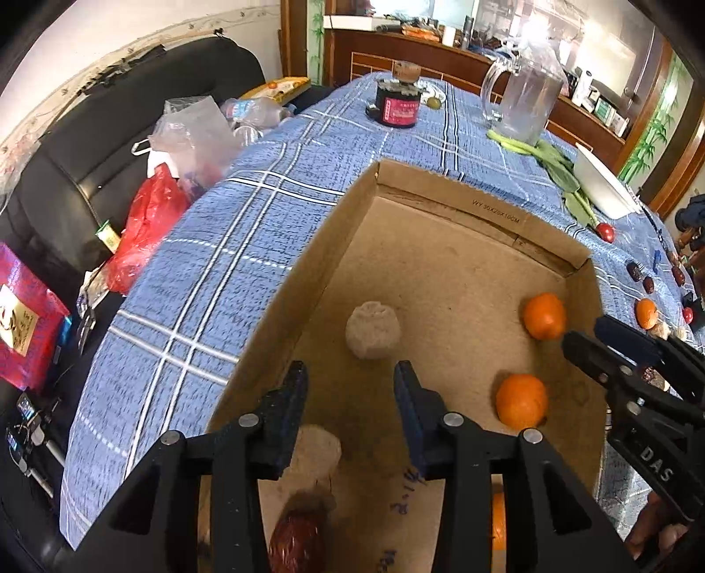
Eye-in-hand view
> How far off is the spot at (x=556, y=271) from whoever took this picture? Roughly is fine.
192mm
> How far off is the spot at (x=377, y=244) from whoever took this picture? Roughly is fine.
192mm
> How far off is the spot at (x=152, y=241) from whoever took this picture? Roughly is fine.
425mm
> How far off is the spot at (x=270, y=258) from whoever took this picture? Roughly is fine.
179mm
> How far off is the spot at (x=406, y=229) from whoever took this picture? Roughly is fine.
201mm
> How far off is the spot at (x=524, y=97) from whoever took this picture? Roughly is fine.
246mm
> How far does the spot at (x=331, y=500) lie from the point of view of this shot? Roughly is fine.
109mm
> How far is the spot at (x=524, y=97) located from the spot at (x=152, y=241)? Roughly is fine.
689mm
